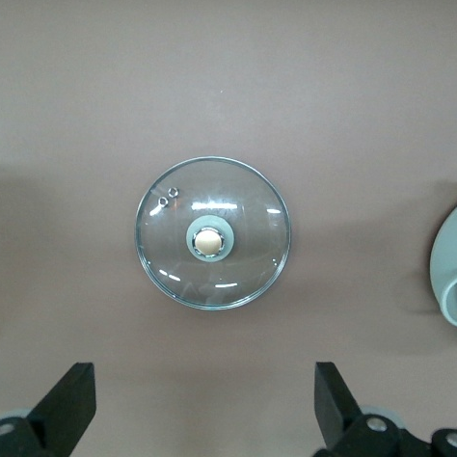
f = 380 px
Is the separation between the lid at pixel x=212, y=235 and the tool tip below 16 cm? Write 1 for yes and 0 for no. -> 0
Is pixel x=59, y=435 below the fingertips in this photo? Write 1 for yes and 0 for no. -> 1
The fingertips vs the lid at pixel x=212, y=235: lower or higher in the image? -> lower
